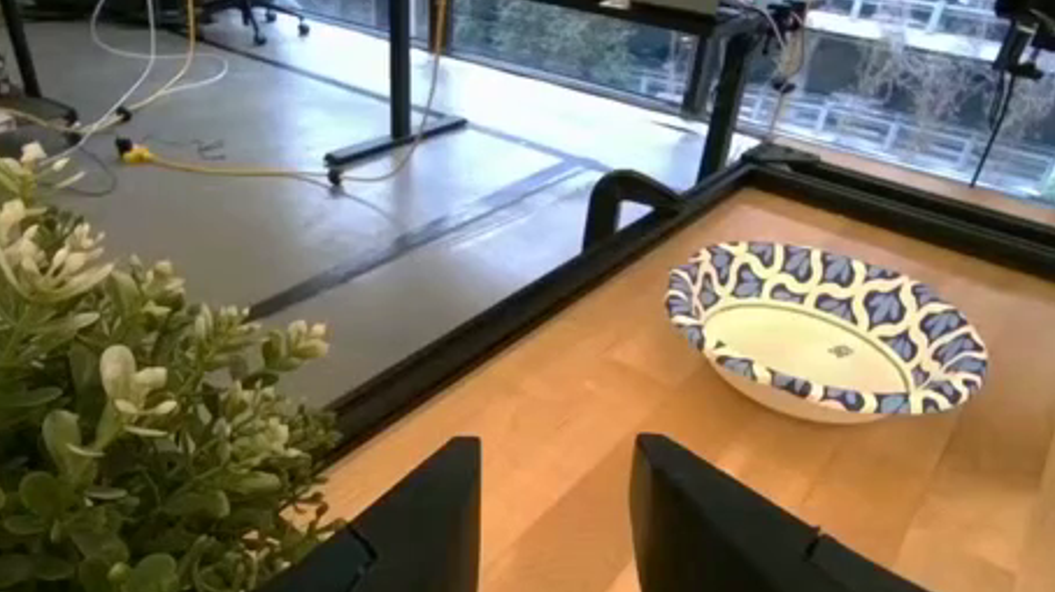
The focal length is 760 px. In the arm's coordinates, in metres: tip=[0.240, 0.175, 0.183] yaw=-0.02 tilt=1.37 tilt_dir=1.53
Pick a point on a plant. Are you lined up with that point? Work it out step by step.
Plant: pixel (26, 442)
Where the gripper would land if lowered vertically: below the picture
Offset right in the picture: about -0.088 m
Offset up in the picture: about 0.015 m
Picture right, in the arm's axes = (cos(yaw), sin(yaw)) = (cos(-0.02), sin(-0.02)) = (1.000, -0.020)
Picture up, in the arm's axes = (-sin(yaw), cos(yaw)) = (0.020, 1.000)
Move = offset right * picture right + offset up * picture up = -0.088 * (1.000, -0.020) + 0.015 * (0.020, 1.000) = (-0.088, 0.017) m
Goal = tip + move = (0.240, 0.175) + (-0.088, 0.017) = (0.152, 0.192) m
Length of the move = sqrt((-0.088)^2 + 0.017^2) = 0.090 m
Lined up (within 0.02 m)? 0.090 >= 0.02, so no
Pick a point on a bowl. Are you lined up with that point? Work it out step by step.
Bowl: pixel (833, 337)
Where the gripper would land if lowered vertically: below the picture
Offset right in the picture: about 0.231 m
Offset up in the picture: about 0.342 m
Picture right, in the arm's axes = (cos(yaw), sin(yaw)) = (cos(-0.02), sin(-0.02)) = (1.000, -0.020)
Picture up, in the arm's axes = (-sin(yaw), cos(yaw)) = (0.020, 1.000)
Move = offset right * picture right + offset up * picture up = 0.231 * (1.000, -0.020) + 0.342 * (0.020, 1.000) = (0.238, 0.337) m
Goal = tip + move = (0.240, 0.175) + (0.238, 0.337) = (0.478, 0.512) m
Length of the move = sqrt(0.238^2 + 0.337^2) = 0.413 m
Lined up (within 0.02 m)? 0.413 >= 0.02, so no
